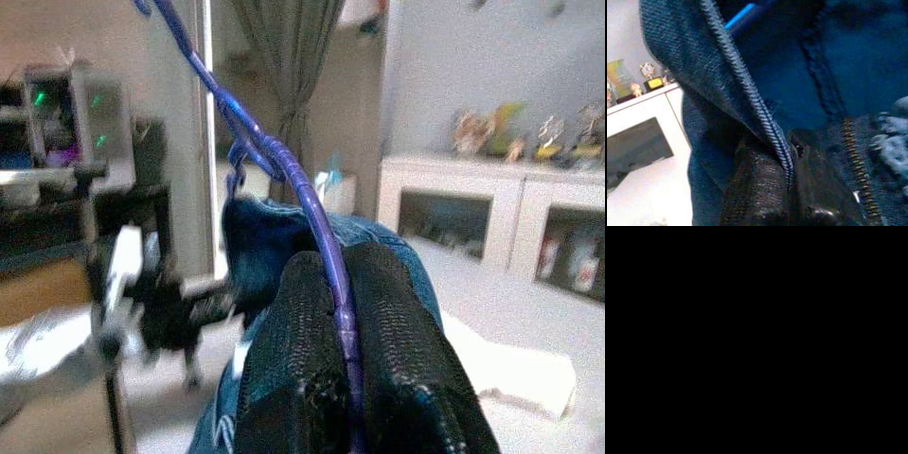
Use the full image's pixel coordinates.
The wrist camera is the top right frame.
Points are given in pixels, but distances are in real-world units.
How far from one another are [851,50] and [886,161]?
0.187 ft

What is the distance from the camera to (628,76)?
3.860ft

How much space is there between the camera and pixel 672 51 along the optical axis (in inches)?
2.60

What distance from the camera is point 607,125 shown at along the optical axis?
865 mm

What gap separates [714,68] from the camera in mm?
63

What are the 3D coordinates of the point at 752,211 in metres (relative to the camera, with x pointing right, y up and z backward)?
(-0.001, -0.021, -0.056)

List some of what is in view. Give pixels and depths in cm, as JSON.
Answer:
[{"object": "brass zipper", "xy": [863, 173], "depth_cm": 11.5}]

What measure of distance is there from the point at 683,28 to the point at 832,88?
94 millimetres

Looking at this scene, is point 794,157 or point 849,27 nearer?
point 794,157

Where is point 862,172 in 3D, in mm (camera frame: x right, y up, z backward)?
(46, -26, -116)

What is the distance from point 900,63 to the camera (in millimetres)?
137

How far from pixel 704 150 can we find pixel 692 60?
0.160ft

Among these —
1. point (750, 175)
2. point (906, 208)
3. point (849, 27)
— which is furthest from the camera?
point (849, 27)

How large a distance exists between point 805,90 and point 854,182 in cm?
5.1

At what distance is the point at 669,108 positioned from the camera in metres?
0.971

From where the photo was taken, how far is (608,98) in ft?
3.725

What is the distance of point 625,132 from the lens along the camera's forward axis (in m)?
0.895

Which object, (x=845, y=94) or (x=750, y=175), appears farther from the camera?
(x=845, y=94)
